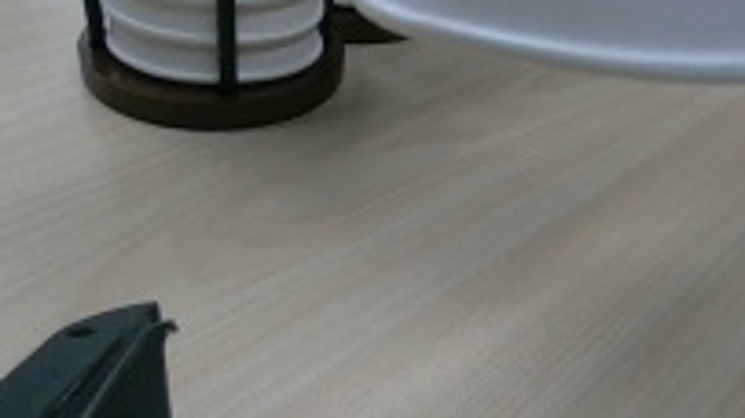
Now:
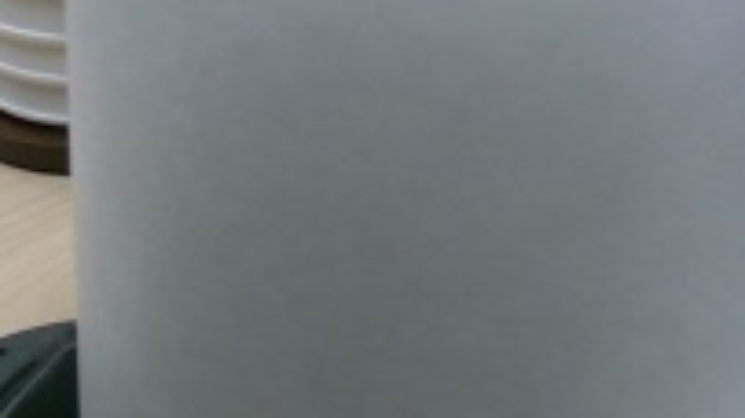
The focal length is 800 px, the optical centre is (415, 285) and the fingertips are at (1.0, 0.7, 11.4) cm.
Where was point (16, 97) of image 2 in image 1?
[142, 53]
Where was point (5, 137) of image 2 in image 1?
[129, 90]
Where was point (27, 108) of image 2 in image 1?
[153, 64]
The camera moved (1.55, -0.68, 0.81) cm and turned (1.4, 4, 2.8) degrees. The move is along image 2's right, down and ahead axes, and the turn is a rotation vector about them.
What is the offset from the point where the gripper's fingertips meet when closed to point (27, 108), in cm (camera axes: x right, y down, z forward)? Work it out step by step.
Match in image 1: (153, 64)
Lens distortion: small
With the camera's turn undone = (153, 64) rotated by (-1.4, -4, -2.8) degrees = (81, 94)
Parallax in x = 81 - 27 = 54 px
Pixels from centre = 81 - 415 = -334 px
Depth = (focal length · move right - pixels from centre · move ahead) / parallax = (800 · 1.55 - (-334) · 0.81) / 54 = (1240 - (-270.54)) / 54 = 1510.54 / 54 = 28.0 cm
Right of the camera ≈ -13.7 cm
Down from the camera ≈ -6.3 cm
Offset = (right, down, depth) - fingertips = (-13.7, -6.3, 28.0) - (1.0, 0.7, 11.4) = (-14.7, -7.0, 16.6) cm
Between the fingers? no
